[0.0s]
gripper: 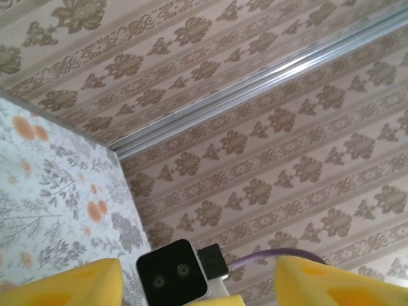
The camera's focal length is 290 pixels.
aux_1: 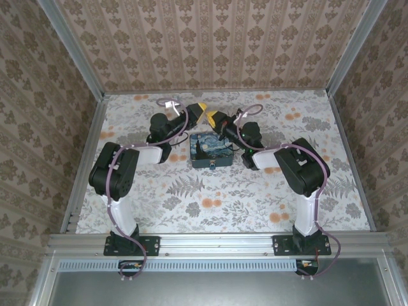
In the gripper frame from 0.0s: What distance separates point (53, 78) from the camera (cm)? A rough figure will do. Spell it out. forty-seven centimetres
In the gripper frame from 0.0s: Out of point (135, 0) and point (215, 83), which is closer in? point (135, 0)
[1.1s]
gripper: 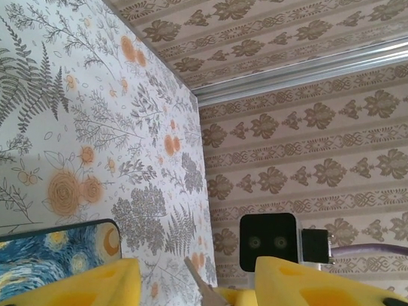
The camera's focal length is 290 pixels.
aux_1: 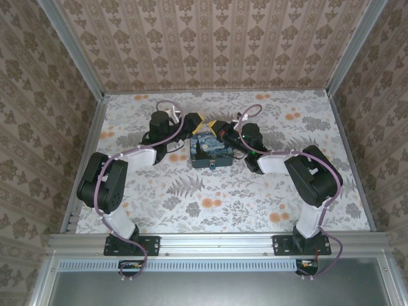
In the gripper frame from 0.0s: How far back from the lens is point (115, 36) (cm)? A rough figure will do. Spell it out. forty-five centimetres
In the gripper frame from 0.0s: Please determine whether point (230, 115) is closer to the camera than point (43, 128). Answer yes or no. no
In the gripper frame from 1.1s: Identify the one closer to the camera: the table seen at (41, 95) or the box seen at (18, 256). the box
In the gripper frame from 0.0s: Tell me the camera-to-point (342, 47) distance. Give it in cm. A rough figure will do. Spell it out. seventy-six centimetres
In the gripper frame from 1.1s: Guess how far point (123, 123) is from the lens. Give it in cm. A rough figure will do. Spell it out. forty-one centimetres
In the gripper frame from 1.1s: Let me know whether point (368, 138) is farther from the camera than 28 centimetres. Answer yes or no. yes
